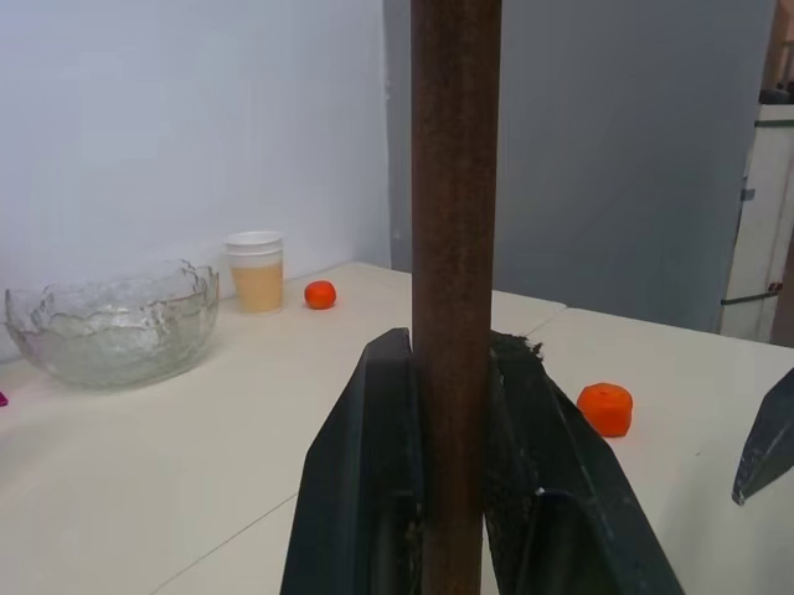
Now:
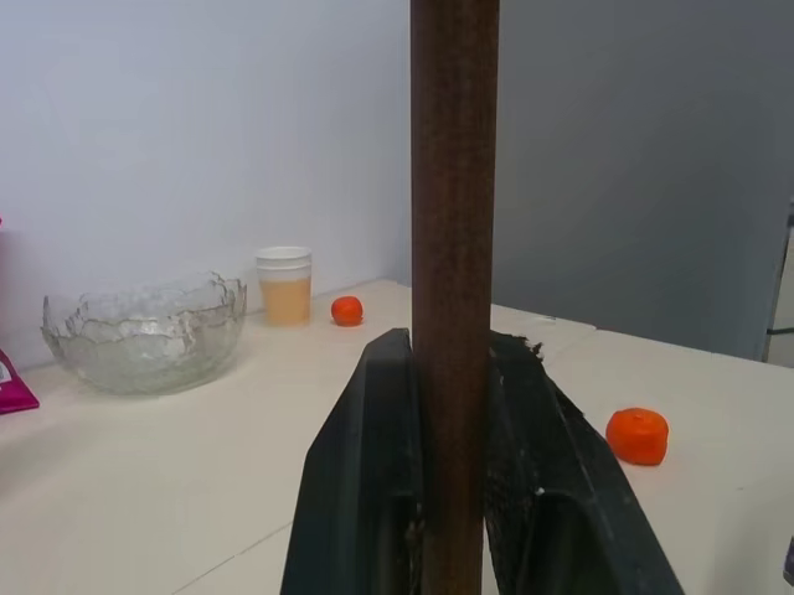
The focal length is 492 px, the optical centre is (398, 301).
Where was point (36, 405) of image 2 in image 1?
[5, 403]
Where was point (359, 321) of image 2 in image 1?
[332, 305]
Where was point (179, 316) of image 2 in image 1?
[151, 307]
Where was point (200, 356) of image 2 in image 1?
[175, 346]
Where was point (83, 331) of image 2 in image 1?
[51, 326]
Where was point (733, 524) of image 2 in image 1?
[692, 488]
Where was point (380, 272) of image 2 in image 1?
[352, 254]
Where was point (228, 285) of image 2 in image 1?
[199, 273]
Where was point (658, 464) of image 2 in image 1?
[623, 435]
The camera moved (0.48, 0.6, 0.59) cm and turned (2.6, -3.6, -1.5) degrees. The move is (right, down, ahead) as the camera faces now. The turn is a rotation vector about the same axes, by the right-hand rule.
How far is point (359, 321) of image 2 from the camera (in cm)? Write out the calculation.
In image 1: (332, 305)
Lens distortion: small
Without the rotation = (332, 305) rotated by (-2.6, 3.6, 1.5) degrees = (363, 326)
Disparity in y = 326 − 321 = 5 px, too small to triangulate
Depth by eye ≈ 64.0 cm
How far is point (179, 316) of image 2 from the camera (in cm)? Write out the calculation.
In image 1: (151, 307)
Lens distortion: small
Without the rotation = (151, 307) rotated by (-2.6, 3.6, 1.5) degrees = (188, 323)
Disparity in x = 188 − 179 = 9 px, too small to triangulate
Depth by eye ≈ 44.0 cm
